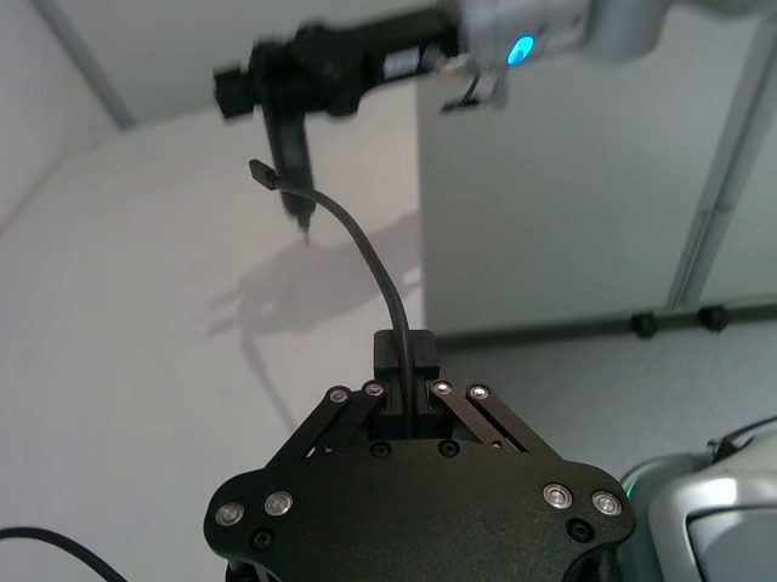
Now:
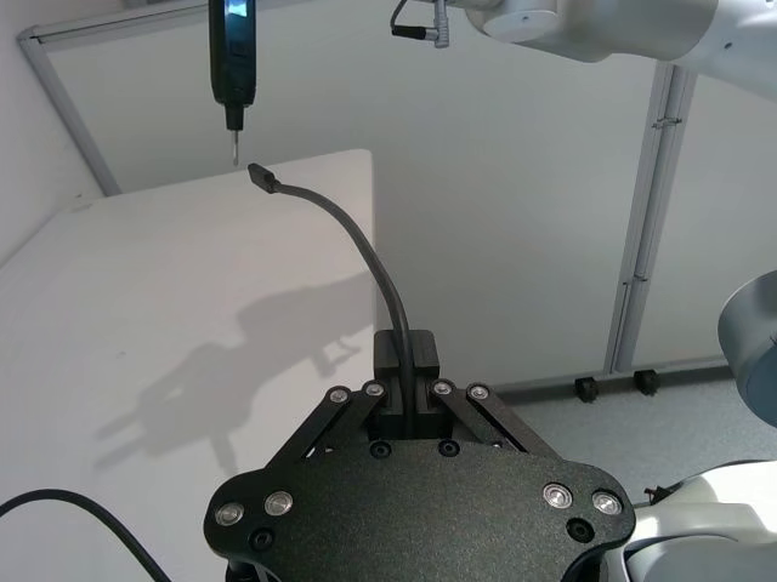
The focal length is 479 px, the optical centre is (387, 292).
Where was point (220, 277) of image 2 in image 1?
[239, 233]
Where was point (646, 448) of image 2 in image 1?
[707, 389]
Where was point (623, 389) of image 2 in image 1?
[686, 325]
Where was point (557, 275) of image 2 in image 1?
[624, 205]
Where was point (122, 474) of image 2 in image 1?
[132, 489]
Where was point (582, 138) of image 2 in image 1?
[673, 37]
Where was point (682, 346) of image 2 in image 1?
[762, 281]
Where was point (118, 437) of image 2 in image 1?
[128, 439]
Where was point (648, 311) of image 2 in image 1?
[727, 243]
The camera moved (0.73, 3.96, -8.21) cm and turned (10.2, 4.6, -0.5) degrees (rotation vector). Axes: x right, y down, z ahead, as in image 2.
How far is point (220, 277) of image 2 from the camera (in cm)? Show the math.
Same point in image 1: (239, 233)
Lens distortion: small
Without the rotation = (239, 233) rotated by (-10.2, -4.6, 0.5) degrees = (197, 317)
Disparity in y = 317 - 277 = 40 px
Pixels from centre = 317 - 292 = 25 px
Depth = (focal length * move down - pixels from centre * move ahead) / disparity = (479 * 3.96 - 25 * (-8.21)) / 40 = (1896.84 - (-205.25)) / 40 = 2102.09 / 40 = 52.6 cm
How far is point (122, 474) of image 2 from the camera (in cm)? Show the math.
Same point in image 1: (132, 489)
Lens distortion: small
Without the rotation = (132, 489) rotated by (-10.2, -4.6, 0.5) degrees = (49, 609)
Disparity in y = 609 - 474 = 135 px
Pixels from centre = 609 - 292 = 317 px
Depth = (focal length * move down - pixels from centre * move ahead) / disparity = (479 * 3.96 - 317 * (-8.21)) / 135 = (1896.84 - (-2602.57)) / 135 = 4499.41 / 135 = 33.3 cm
